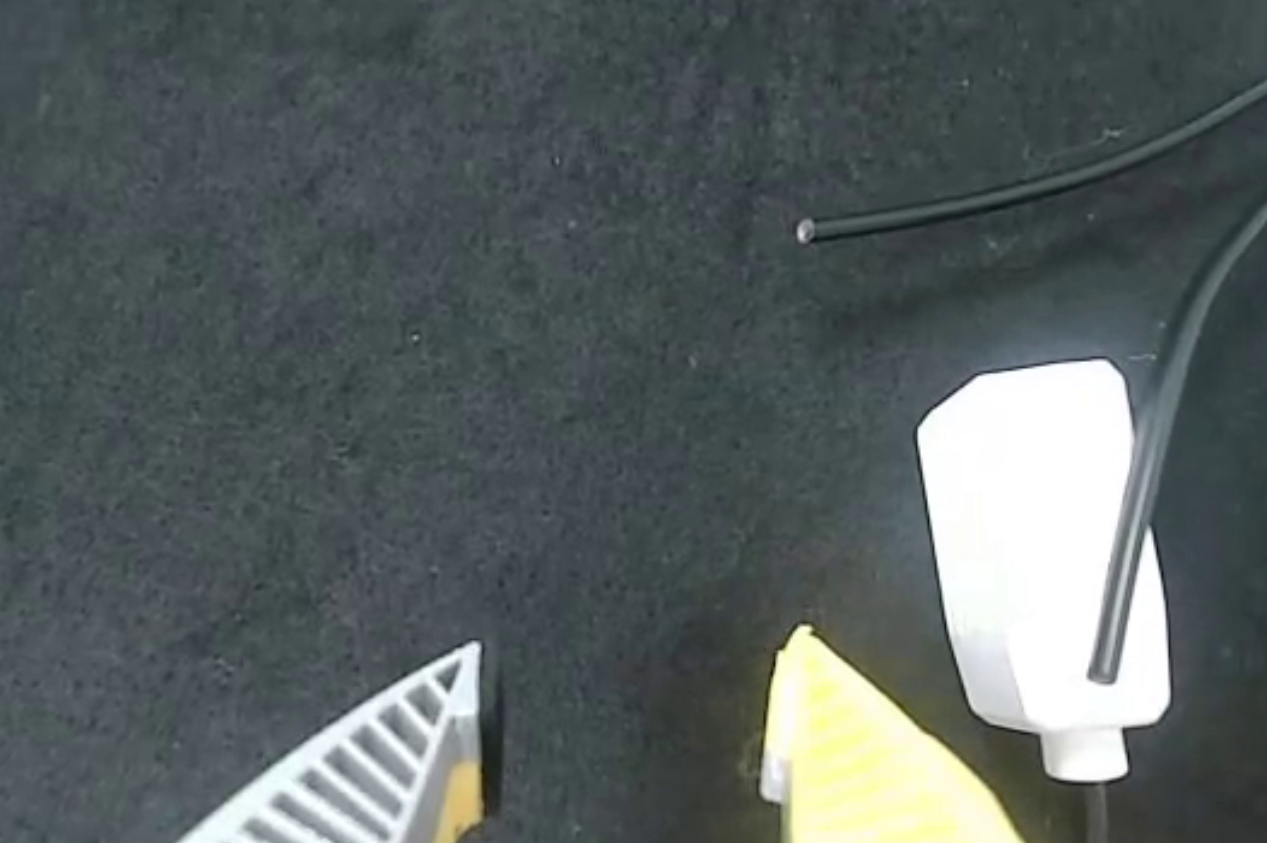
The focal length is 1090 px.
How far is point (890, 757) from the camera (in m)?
0.109
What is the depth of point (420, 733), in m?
0.112
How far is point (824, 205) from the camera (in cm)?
18.0
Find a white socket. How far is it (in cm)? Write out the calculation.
Location: (1034, 550)
Opposite edges: (1015, 368), (1082, 782)
Apparent span = sqrt((1082 - 1015)^2 + (782 - 368)^2) = 419 px
Real span ≈ 5.7 cm
Depth = focal length * real span / apparent span = 1090 * 5.7 / 419 = 14.8 cm
